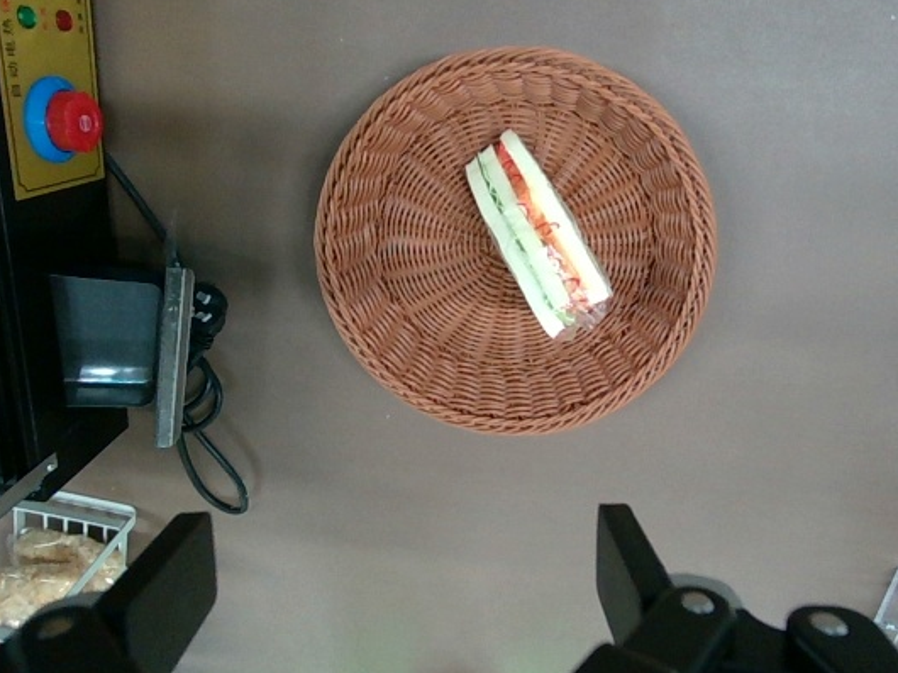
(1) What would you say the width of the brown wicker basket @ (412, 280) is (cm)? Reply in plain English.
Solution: The real-world width of the brown wicker basket @ (412, 280) is close to 29.0 cm.
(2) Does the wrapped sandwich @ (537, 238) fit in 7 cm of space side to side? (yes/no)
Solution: Yes
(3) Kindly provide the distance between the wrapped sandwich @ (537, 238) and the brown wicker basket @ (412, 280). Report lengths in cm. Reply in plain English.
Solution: Measured point to point, the wrapped sandwich @ (537, 238) and the brown wicker basket @ (412, 280) are 14.2 cm apart.
